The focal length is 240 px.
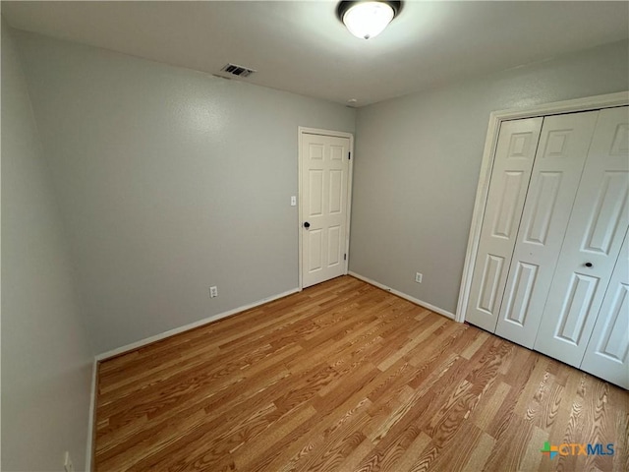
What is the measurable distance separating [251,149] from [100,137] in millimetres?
1169

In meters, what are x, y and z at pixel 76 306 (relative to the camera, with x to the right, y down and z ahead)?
(-1.73, 0.51, 1.75)

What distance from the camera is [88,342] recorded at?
1.91 meters

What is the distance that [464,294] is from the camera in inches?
99.3

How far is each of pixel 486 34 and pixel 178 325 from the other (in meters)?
3.34

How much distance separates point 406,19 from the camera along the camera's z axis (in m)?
1.35

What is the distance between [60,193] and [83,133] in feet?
1.48

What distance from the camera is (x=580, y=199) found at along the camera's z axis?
180 cm

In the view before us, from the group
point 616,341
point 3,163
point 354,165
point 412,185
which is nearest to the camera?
point 3,163

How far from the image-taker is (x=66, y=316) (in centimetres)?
149

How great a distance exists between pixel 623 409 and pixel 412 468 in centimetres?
160

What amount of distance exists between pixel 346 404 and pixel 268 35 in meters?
2.50

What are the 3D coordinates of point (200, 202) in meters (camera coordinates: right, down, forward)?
(-1.08, -0.32, 2.28)

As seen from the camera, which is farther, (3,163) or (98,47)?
(98,47)

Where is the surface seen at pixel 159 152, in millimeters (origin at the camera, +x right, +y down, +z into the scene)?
(-1283, -688, 2004)

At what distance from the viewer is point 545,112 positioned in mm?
1861

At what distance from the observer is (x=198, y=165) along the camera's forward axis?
2201mm

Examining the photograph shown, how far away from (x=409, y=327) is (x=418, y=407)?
0.91 m

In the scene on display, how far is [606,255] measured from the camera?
5.74ft

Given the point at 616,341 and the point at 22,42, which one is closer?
the point at 22,42

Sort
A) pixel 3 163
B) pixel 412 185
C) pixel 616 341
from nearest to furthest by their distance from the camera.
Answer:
pixel 3 163 < pixel 616 341 < pixel 412 185

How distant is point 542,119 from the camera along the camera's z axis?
1.91 metres

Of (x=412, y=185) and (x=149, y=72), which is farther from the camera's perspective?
(x=412, y=185)
